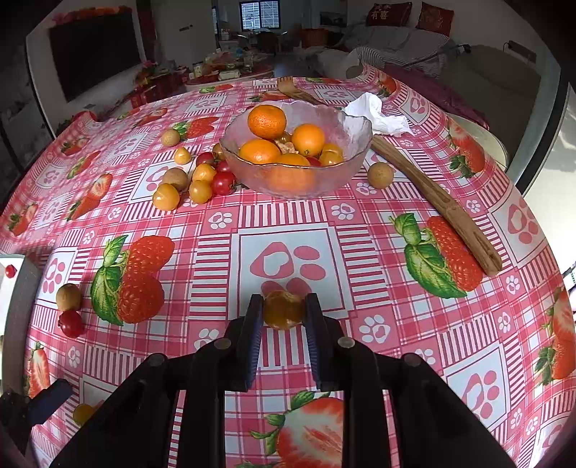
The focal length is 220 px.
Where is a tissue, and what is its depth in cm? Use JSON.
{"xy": [374, 112], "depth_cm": 21.3}
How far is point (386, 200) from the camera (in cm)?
17.9
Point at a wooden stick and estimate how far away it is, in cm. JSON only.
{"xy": [443, 205], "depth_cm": 16.3}
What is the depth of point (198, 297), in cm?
13.4
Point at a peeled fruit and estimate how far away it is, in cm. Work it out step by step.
Position in the image: (283, 313)
Opposite edges: (284, 289), (284, 329)
Size in the image = 329 - 289 = 40 px
Real size: about 2.2 cm
Depth = focal length * real size / size in the image = 220 * 2.2 / 40 = 12.1 cm
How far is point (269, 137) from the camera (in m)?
0.185
